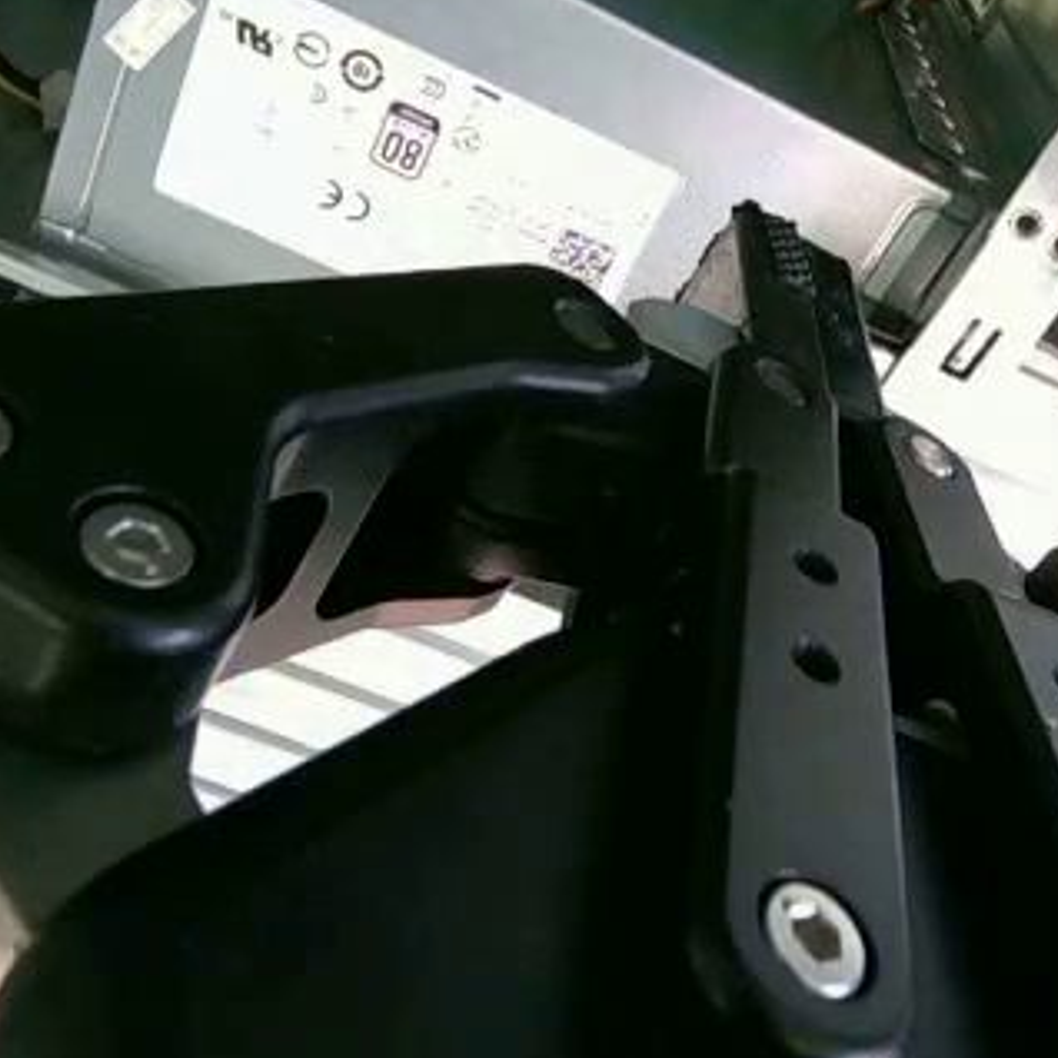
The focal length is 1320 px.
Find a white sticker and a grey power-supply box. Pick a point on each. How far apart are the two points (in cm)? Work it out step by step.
White sticker: pixel (327, 138), depth ~ 21.2 cm
Grey power-supply box: pixel (424, 21), depth ~ 20.2 cm
Offset in the image plane ~ 2.4 cm
Depth offset = 21.2 - 20.2 = 1.0 cm
Total distance = sqrt(offset in the image plane**2 + depth offset**2) = sqrt(2.4**2 + 1.0**2) = 2.6 cm
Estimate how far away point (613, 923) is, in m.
0.07
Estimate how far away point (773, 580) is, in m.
0.09
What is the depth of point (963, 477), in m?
0.12
